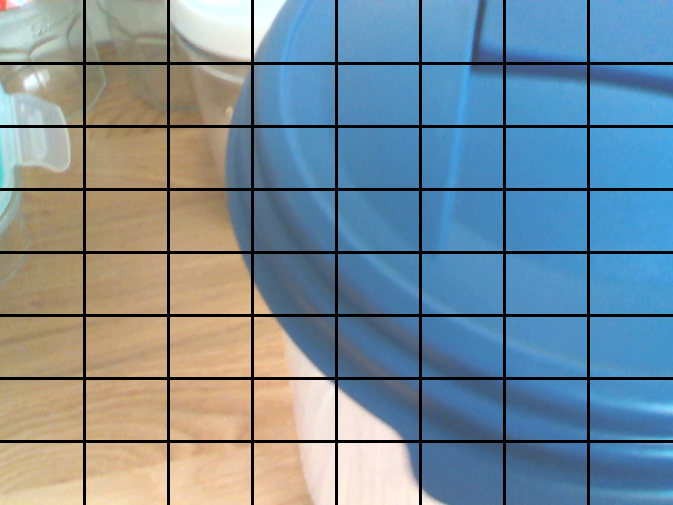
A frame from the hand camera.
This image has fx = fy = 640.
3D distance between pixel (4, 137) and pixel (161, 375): 13.3 cm
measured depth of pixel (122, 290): 33.2 cm
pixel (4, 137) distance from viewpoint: 30.0 cm
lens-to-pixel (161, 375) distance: 30.8 cm
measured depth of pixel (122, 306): 32.6 cm
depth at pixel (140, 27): 35.2 cm
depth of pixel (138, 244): 34.7 cm
